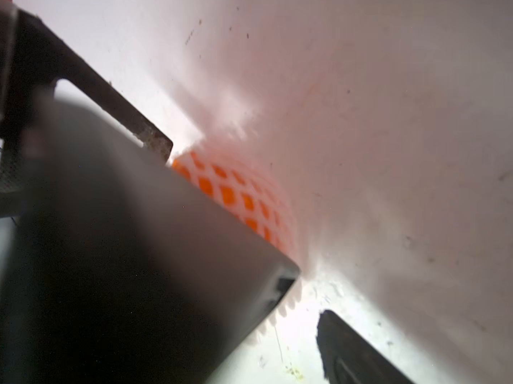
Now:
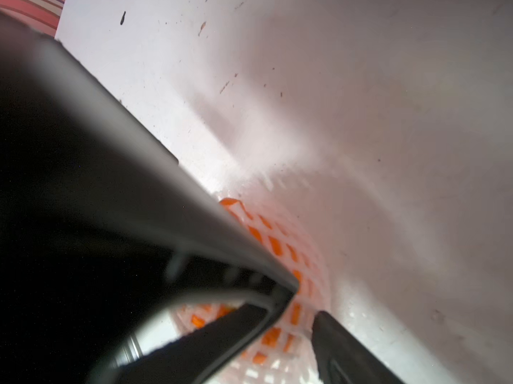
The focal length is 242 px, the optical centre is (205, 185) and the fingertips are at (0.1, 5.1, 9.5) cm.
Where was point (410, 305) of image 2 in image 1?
[382, 237]
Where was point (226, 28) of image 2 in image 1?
out of view
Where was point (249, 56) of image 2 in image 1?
[214, 0]
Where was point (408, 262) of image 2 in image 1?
[379, 194]
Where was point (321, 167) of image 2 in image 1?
[291, 109]
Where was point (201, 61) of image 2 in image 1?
[164, 12]
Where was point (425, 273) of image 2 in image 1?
[396, 202]
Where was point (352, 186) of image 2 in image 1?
[322, 123]
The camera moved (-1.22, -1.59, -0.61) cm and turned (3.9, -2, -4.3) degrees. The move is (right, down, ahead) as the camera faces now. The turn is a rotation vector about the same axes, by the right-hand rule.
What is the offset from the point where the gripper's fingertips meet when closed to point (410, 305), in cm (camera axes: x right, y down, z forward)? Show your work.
In image 1: (382, 237)
Lens distortion: small, but non-square pixels can throw off triangulation
Estimated depth: about 10.8 cm
Right of the camera: about 9.2 cm
Down from the camera: about 5.0 cm
From the fingertips = (right, down, depth) - fingertips = (9.2, 5.0, 10.8) - (0.1, 5.1, 9.5) = (9.1, -0.1, 1.3) cm
If I closed now, would that point be between the fingertips? no
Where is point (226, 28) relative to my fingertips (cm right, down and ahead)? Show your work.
In image 1: out of view, so can't triangulate
Estimated depth: about 17.6 cm
Right of the camera: about 1.5 cm
Down from the camera: about -10.6 cm
From the fingertips = (right, down, depth) - fingertips = (1.5, -10.6, 17.6) - (0.1, 5.1, 9.5) = (1.4, -15.7, 8.1) cm
If I closed now, would that point be between the fingertips? no
